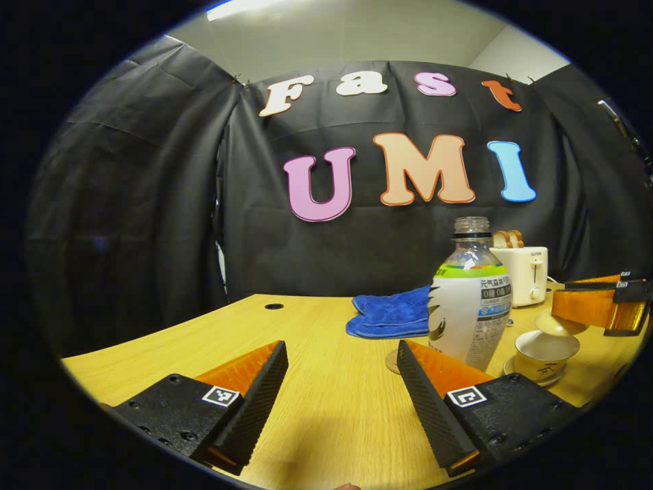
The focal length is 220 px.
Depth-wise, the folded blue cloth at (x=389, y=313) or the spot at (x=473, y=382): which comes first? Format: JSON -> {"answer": "spot at (x=473, y=382)"}
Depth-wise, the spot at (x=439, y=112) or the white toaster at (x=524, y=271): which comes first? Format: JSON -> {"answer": "white toaster at (x=524, y=271)"}
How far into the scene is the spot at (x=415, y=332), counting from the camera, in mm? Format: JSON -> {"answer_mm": 350}
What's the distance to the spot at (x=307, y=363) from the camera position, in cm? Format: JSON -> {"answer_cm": 29.2}
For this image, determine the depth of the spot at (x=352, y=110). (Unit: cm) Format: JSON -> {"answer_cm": 73.9}
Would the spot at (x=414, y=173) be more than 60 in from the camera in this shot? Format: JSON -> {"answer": false}
